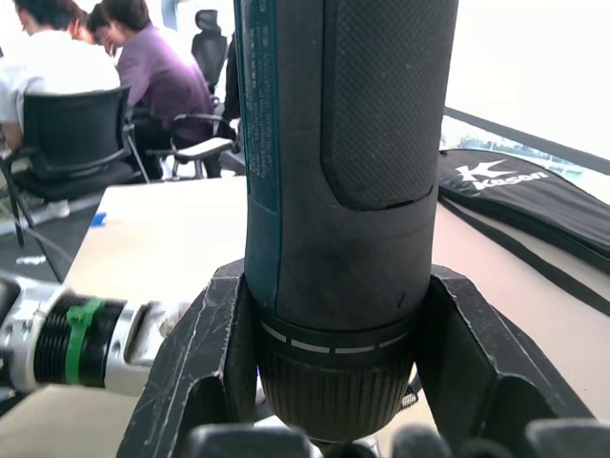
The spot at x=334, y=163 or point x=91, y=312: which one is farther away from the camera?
Point x=91, y=312.
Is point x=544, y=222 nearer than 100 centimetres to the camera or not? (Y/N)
Y.
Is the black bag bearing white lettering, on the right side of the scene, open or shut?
The black bag appears to be shut.
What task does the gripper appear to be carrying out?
The gripper appears to be grasping a dark, rounded object above a table.
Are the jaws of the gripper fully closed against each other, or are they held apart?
Held apart, partly open
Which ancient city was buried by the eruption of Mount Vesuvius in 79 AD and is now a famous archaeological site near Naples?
Pompeii
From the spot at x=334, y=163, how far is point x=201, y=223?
Approximately 50.7 centimetres.
